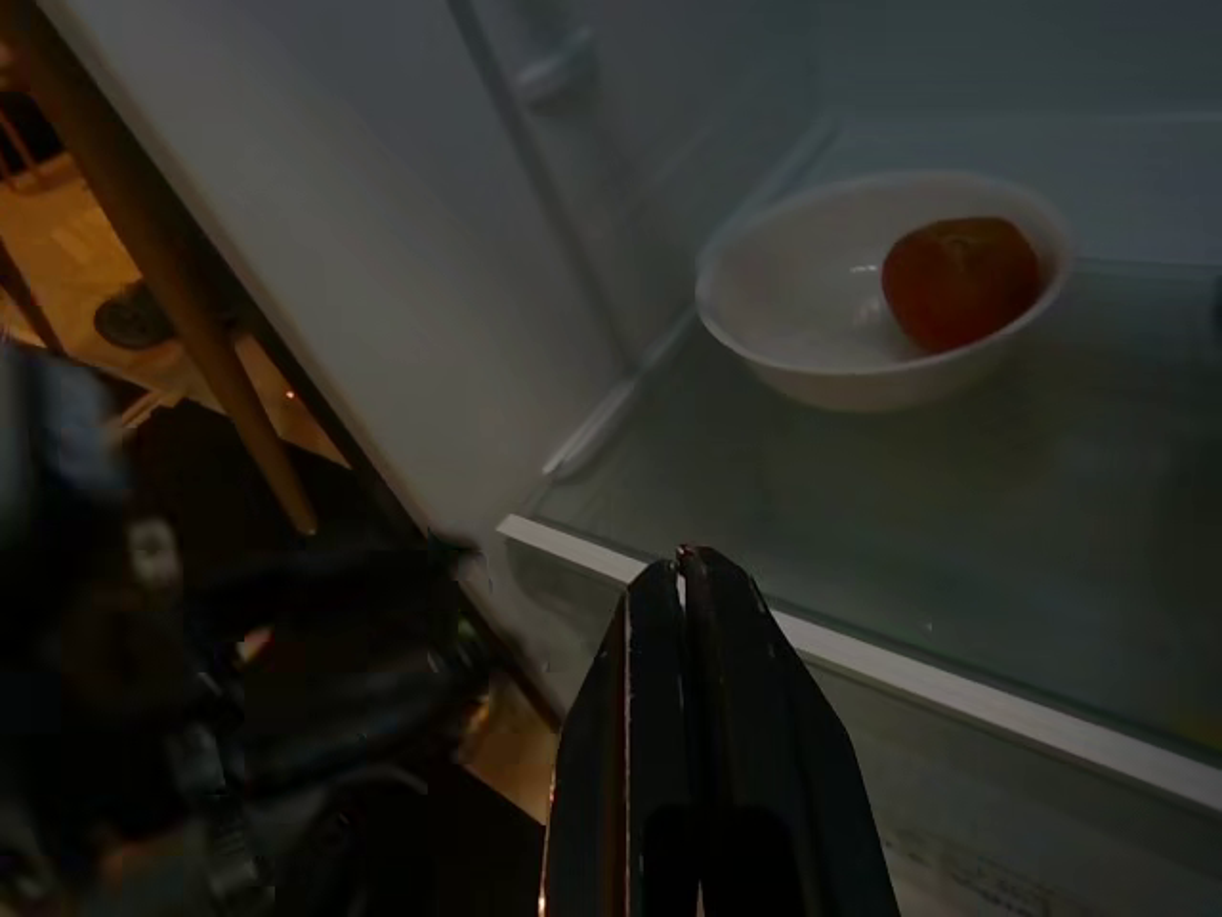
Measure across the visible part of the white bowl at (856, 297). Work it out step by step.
Real size: about 14.4 cm
Opposite edges: (708, 326), (1072, 256)
Apparent size = sqrt((1072 - 708)^2 + (326 - 256)^2) = 371 px
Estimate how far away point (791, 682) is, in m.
0.078
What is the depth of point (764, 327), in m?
0.374
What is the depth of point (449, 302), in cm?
32.6
